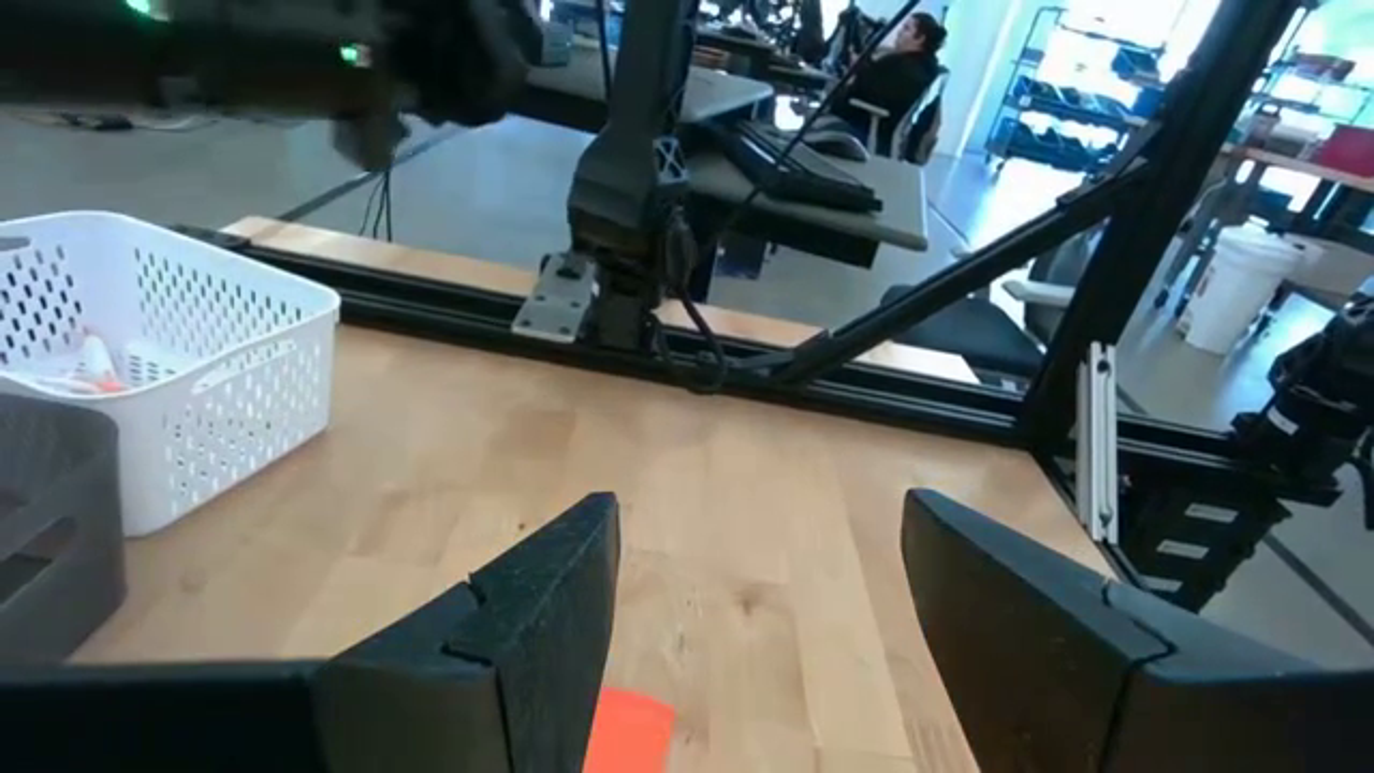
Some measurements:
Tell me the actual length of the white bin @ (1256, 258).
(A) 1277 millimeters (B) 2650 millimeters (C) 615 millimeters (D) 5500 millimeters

(C)

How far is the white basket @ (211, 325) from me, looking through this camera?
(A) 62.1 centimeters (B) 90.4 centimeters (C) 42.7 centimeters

(C)

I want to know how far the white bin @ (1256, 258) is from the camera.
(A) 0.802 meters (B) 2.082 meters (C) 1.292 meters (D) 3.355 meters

(D)

